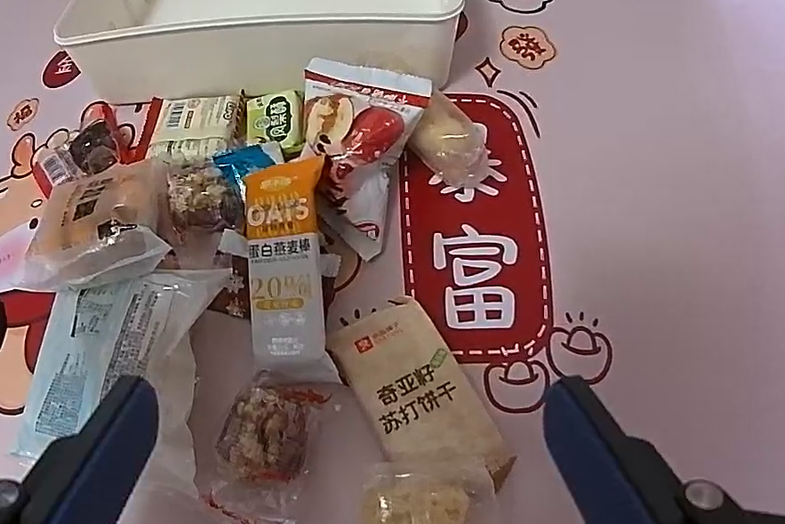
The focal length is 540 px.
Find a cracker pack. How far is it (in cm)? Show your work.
Position in the image: (420, 390)
Edges: (370, 424), (465, 373)
Apparent span = √((465 - 370)² + (424 - 373)²) = 108 px
Physical span ≈ 5.9 cm
Depth = focal length × physical span / apparent span = 540 × 5.9 / 108 = 29.5 cm
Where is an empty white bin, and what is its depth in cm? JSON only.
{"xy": [260, 47], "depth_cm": 36.8}
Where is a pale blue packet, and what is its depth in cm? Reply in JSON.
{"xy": [100, 350], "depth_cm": 28.6}
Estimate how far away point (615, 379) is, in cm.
29.3
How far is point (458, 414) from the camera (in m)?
0.280
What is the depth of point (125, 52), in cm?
37.4
